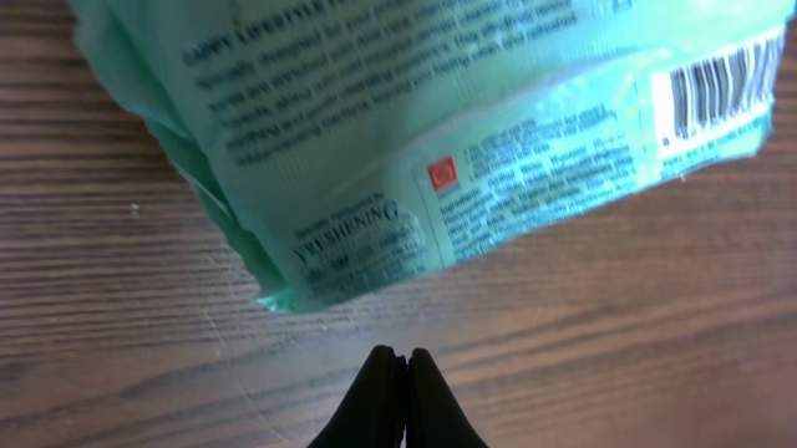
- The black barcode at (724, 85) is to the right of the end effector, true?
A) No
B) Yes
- B)
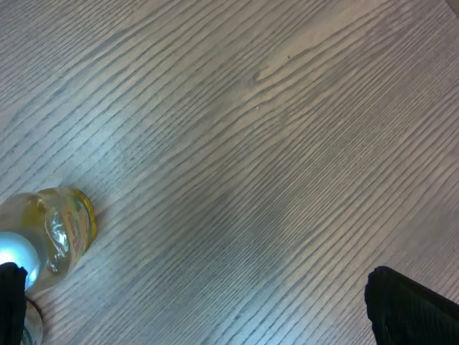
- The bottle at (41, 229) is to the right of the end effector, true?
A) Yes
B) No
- B)
